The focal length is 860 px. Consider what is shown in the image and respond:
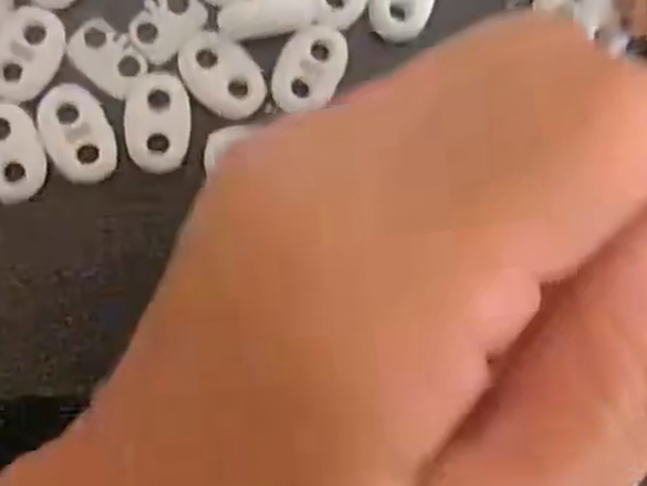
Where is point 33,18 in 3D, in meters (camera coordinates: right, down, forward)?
(-0.066, -0.051, 0.193)

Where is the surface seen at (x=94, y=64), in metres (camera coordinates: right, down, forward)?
(-0.053, -0.041, 0.197)

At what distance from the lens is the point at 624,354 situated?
0.105 m

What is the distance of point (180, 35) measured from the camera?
0.201 m

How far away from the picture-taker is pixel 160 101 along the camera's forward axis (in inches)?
7.84

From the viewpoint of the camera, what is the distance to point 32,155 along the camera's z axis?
19.2cm

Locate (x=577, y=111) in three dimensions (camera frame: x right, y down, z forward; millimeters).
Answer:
(31, -16, 106)

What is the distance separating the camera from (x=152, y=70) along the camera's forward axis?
0.200 m

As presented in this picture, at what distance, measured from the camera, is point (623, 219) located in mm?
107

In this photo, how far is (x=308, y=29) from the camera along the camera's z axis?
0.203 metres

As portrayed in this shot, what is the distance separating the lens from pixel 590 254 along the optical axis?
0.106 m

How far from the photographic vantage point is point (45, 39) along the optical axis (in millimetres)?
194
